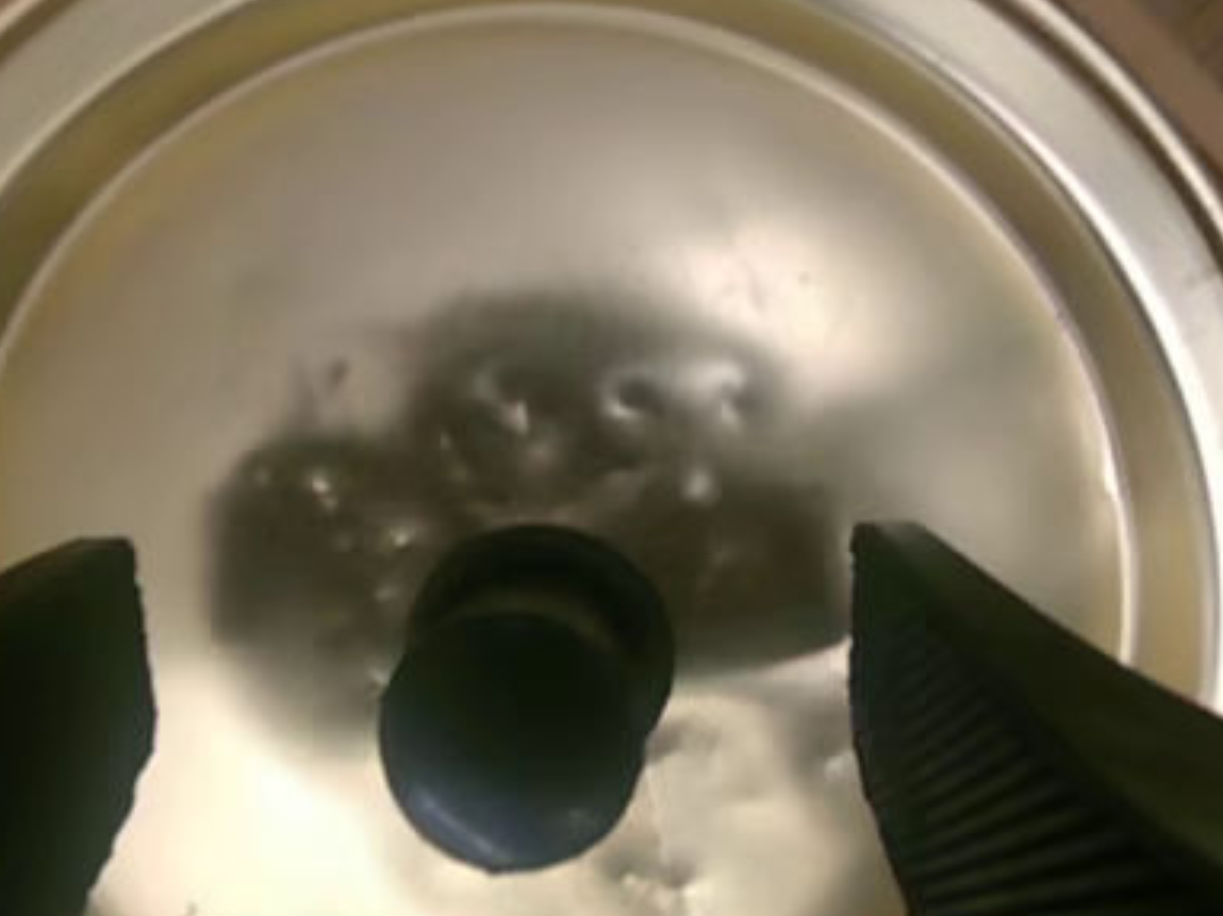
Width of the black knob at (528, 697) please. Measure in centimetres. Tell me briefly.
About 2.3cm, judging by the image.

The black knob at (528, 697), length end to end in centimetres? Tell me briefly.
Estimated 3.3cm.

